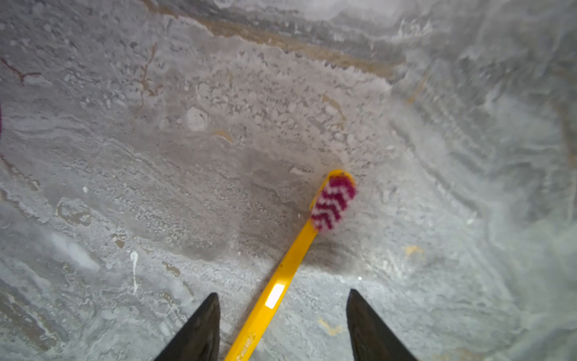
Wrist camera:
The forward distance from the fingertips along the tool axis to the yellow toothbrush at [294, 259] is 0.012 m.
